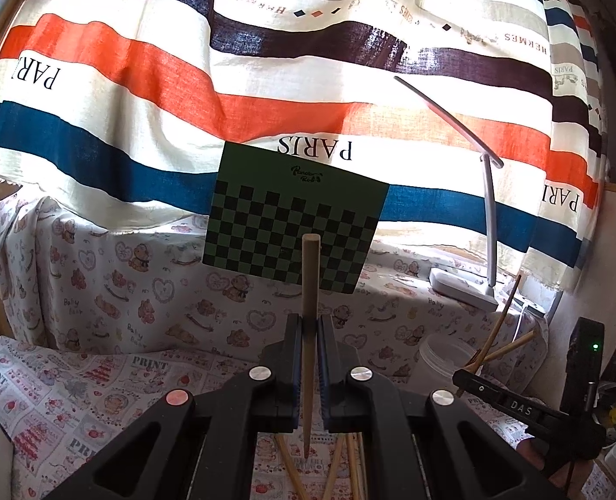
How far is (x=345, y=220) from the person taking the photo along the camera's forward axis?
0.274 metres

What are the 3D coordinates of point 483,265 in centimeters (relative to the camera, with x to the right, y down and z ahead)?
(41.2, 3.5, 53.0)

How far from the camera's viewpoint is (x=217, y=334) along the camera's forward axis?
0.324 m

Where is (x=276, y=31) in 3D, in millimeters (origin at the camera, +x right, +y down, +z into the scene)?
(-43, -306, 278)

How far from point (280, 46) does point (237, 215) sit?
9.26 inches

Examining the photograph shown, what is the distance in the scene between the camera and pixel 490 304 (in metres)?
0.357

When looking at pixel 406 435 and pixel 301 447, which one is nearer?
pixel 406 435

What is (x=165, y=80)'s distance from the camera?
0.232 metres

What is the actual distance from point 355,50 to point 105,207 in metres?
0.378

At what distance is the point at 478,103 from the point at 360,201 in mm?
322

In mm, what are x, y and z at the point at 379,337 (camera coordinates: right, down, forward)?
(102, 125, 358)

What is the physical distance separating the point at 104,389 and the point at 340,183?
14.17 inches

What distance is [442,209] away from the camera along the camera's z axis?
0.432m

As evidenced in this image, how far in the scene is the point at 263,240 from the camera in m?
0.272

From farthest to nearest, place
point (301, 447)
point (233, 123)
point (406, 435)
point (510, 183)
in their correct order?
point (510, 183)
point (233, 123)
point (301, 447)
point (406, 435)

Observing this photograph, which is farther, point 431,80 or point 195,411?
point 431,80

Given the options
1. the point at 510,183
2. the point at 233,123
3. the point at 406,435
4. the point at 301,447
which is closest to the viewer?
the point at 406,435

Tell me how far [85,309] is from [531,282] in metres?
0.922

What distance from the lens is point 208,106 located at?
268 mm

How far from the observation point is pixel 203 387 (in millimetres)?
273

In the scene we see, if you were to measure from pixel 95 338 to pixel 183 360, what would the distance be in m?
0.175

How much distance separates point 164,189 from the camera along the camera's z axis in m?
0.297

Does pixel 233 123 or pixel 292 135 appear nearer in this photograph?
pixel 233 123
